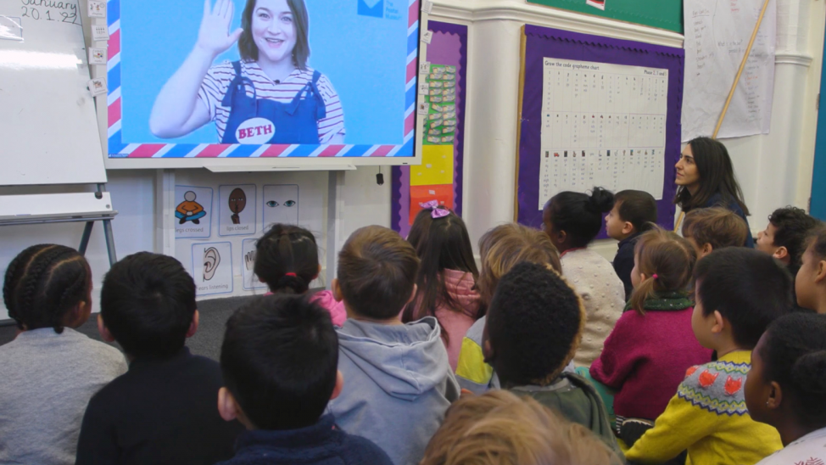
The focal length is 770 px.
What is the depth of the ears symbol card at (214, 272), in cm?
357.4
